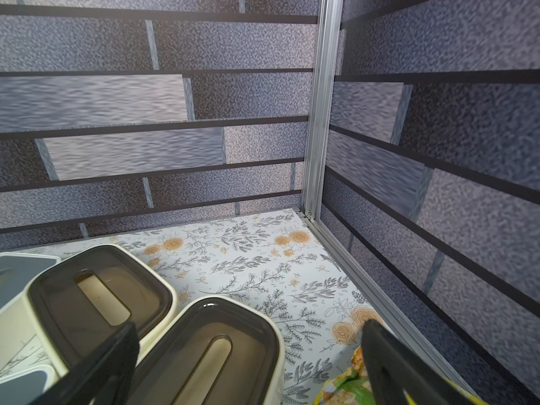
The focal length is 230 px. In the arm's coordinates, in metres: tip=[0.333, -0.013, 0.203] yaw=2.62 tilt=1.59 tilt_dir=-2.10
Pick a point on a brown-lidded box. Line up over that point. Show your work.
Brown-lidded box: at (228, 326)
Where the gripper would land: below the picture
Gap right in the picture ≈ -0.024 m
Gap up in the picture ≈ 0.096 m
Picture right, in the arm's axes = (cos(yaw), sin(yaw)) = (cos(2.62), sin(2.62)) = (-0.867, 0.498)
Picture up, in the arm's axes = (-sin(yaw), cos(yaw)) = (-0.498, -0.867)
Move = gap right × picture right + gap up × picture up = -0.024 × (-0.867, 0.498) + 0.096 × (-0.498, -0.867) = (-0.027, -0.095) m
Target = tip + move = (0.333, -0.013) + (-0.027, -0.095) = (0.306, -0.108) m
Length of the move = √((-0.027)² + (-0.095)²) = 0.099 m
Already lined up (within 0.02 m)? 0.099 ≥ 0.02, so no
